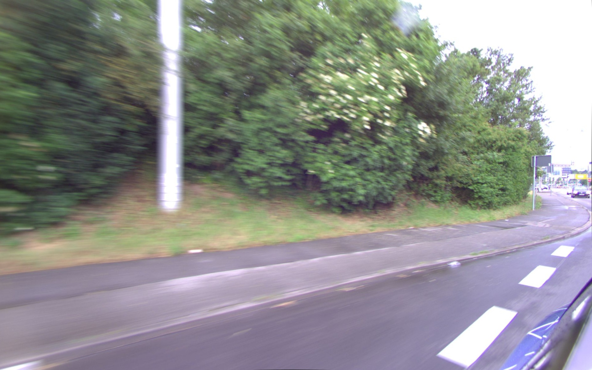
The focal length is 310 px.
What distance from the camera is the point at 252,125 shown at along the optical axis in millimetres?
7564

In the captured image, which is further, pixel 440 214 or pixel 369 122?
pixel 440 214

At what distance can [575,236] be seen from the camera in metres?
9.08

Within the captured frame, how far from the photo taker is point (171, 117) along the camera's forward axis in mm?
7016

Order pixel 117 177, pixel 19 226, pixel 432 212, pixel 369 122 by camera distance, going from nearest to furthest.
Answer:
pixel 19 226 → pixel 117 177 → pixel 369 122 → pixel 432 212

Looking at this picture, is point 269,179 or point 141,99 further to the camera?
point 269,179

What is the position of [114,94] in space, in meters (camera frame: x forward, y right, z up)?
(6.04, -3.49, 1.65)

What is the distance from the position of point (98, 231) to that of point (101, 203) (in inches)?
36.2

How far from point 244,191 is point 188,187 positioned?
149 cm

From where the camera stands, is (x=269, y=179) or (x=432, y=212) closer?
(x=269, y=179)

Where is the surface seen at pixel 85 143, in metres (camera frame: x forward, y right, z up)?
(5.78, -3.90, 0.70)

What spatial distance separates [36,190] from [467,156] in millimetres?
14661

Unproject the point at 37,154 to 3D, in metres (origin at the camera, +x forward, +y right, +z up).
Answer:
(4.85, -4.04, 0.41)

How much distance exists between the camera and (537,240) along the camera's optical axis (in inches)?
310

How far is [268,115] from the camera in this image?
7.36 metres

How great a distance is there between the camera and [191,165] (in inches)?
336

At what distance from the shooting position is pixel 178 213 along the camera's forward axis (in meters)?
6.95

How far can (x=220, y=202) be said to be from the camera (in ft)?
25.3

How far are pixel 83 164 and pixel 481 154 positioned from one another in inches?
573

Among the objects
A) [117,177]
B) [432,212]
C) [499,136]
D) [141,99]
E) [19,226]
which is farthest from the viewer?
[499,136]

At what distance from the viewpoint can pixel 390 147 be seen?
8.47m

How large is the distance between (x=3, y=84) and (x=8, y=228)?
7.37 feet

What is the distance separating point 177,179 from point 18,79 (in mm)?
3233
